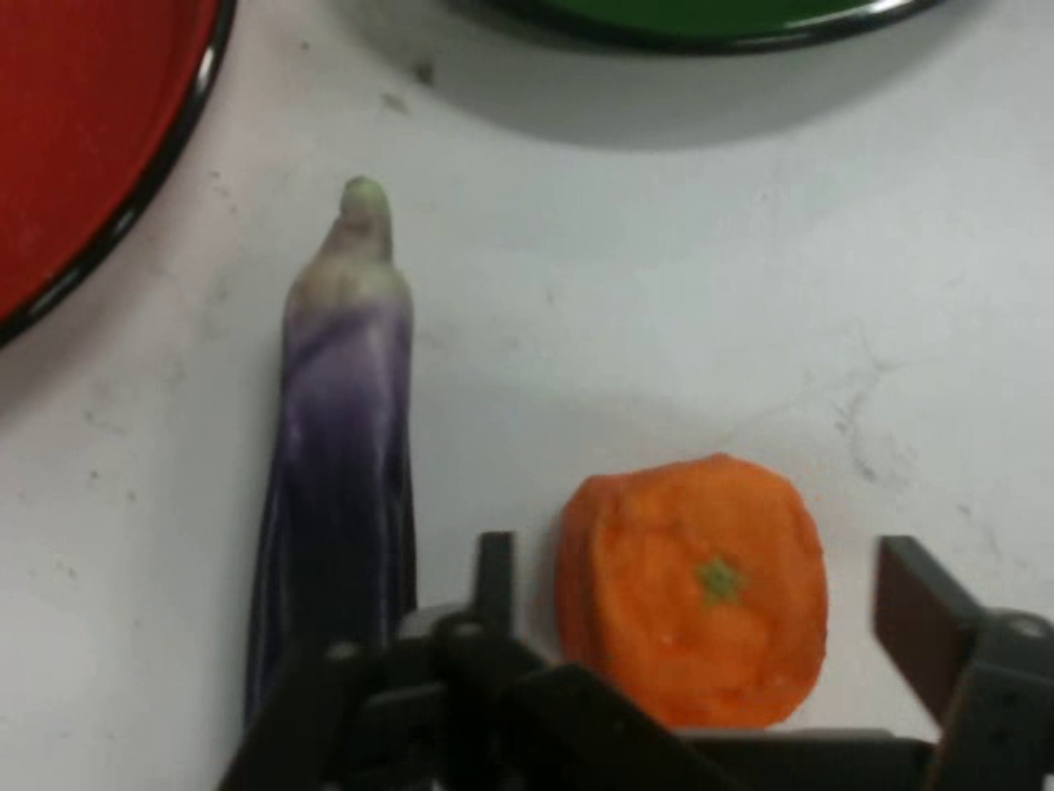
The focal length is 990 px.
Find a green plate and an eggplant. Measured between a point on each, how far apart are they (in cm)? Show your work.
Green plate: at (727, 25), depth ≈ 23.4 cm
Eggplant: at (335, 580), depth ≈ 20.8 cm
Gap across the image ≈ 15.2 cm
Depth gap = 23.4 − 20.8 = 2.6 cm
Total distance = √(gap across the image² + depth gap²) = √(15.2² + 2.6²) = 15.4 cm
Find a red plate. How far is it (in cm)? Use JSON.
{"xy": [107, 81], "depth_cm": 26.1}
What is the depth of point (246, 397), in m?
0.247
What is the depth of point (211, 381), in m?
0.248
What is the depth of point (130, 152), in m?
0.255
